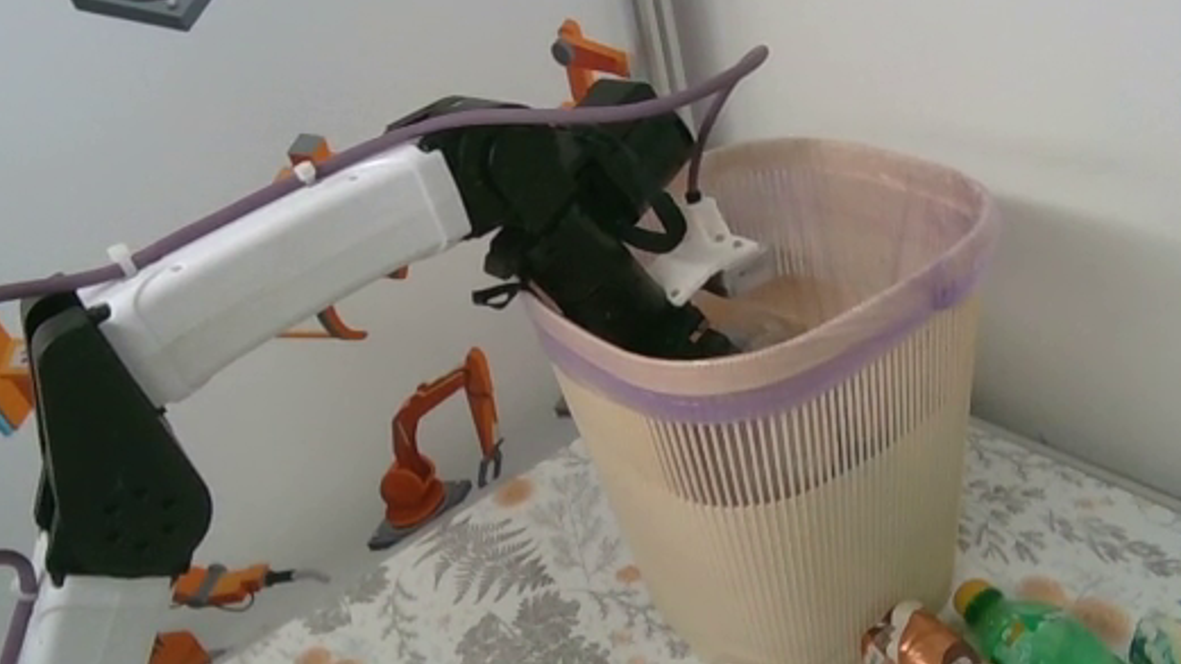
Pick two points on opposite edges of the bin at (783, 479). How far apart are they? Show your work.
Real size ~ 24.9 cm
Edges: (558, 375), (965, 428)
Size in the image = sqrt((965 - 558)**2 + (428 - 375)**2) = 410 px
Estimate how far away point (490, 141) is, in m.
0.45
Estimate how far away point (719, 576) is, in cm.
54.8
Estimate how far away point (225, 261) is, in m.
0.41
